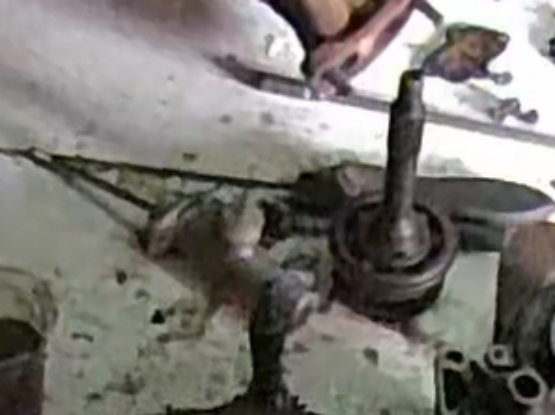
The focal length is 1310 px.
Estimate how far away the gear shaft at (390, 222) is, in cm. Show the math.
Edges: (413, 69), (382, 321)
True size ≈ 16.1 cm
Apparent size = √((413 − 382)² + (321 − 69)²) = 254 px
Distance from the camera = focal length × true size / apparent size = 1310 × 16.1 / 254 = 83.0 cm
